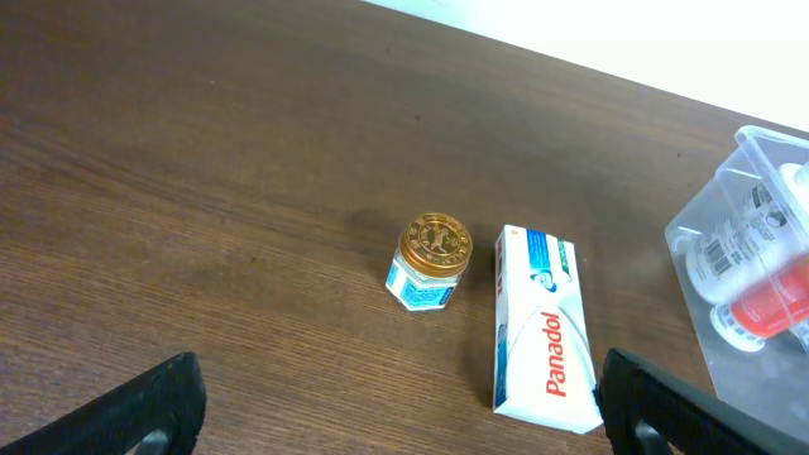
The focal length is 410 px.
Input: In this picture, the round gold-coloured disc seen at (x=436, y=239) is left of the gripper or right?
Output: Right
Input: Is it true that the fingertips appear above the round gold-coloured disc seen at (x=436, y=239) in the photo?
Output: No
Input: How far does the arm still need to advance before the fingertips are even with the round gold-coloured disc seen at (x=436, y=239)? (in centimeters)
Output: 12.8 cm
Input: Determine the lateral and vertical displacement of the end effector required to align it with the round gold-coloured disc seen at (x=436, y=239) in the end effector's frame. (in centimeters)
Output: Right: 1.7 cm / down: 3.2 cm
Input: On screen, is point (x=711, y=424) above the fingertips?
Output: No
